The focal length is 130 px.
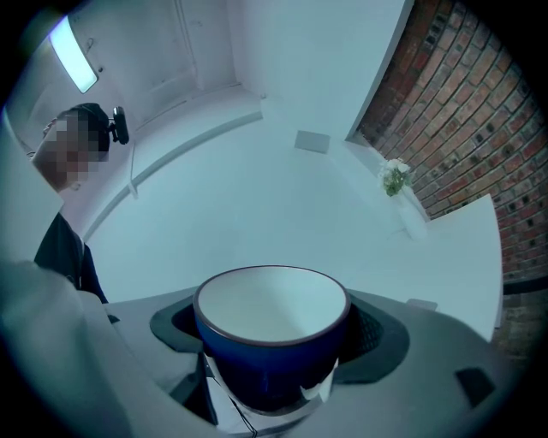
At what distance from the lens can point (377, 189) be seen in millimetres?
579

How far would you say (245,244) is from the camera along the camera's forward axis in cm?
59.0

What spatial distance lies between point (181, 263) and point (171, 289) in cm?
15.1

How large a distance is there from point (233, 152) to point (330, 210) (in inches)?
26.90

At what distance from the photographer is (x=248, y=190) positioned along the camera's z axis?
677 mm

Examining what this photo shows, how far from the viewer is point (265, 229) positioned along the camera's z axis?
2.011 feet

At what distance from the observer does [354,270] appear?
0.554m

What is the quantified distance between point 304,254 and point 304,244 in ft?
0.157

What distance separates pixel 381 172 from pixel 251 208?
60.0cm

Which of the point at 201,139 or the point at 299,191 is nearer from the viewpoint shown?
the point at 299,191

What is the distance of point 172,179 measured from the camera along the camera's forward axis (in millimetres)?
698

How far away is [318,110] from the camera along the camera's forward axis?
0.636 m

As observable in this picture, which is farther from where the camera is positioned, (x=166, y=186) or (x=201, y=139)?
(x=201, y=139)

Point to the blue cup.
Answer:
(266, 364)

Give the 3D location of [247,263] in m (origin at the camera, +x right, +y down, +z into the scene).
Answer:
(-0.119, 0.198, 0.562)

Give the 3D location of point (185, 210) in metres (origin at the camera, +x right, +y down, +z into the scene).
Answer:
(-0.490, -0.056, 0.635)

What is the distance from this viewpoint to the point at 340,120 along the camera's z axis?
0.576 meters

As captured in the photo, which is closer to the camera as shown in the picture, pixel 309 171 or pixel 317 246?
pixel 317 246
